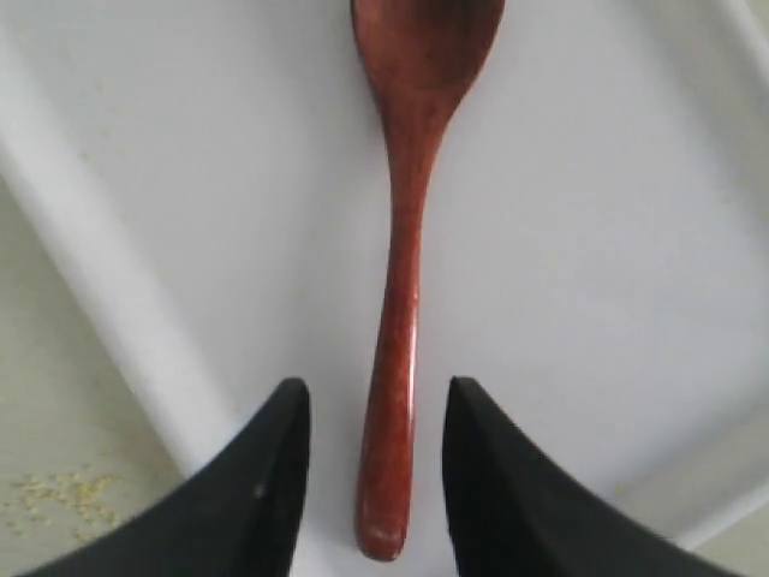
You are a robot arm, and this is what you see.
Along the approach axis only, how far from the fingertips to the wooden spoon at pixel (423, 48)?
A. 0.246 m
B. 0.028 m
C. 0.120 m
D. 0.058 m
D
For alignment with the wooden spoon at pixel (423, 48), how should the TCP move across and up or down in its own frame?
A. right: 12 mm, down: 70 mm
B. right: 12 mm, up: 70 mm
B
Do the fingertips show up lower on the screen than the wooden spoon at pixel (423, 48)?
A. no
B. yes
B
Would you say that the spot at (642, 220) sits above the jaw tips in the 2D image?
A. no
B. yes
B
